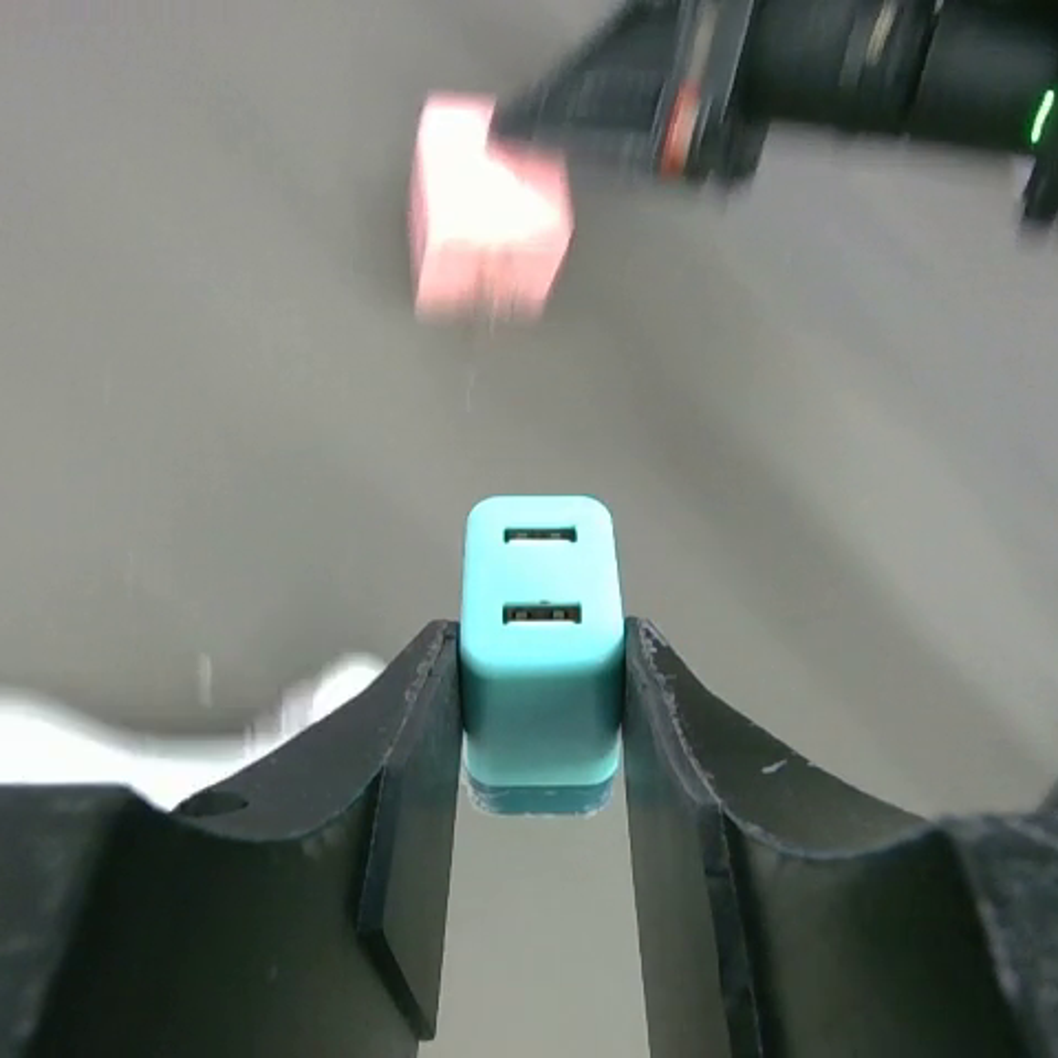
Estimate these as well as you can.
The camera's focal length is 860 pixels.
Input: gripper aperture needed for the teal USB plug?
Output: about 0.024 metres
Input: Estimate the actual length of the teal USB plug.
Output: about 0.053 metres
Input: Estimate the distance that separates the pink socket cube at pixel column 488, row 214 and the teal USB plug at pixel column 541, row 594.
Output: about 0.263 metres
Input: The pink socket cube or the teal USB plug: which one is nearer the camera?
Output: the teal USB plug
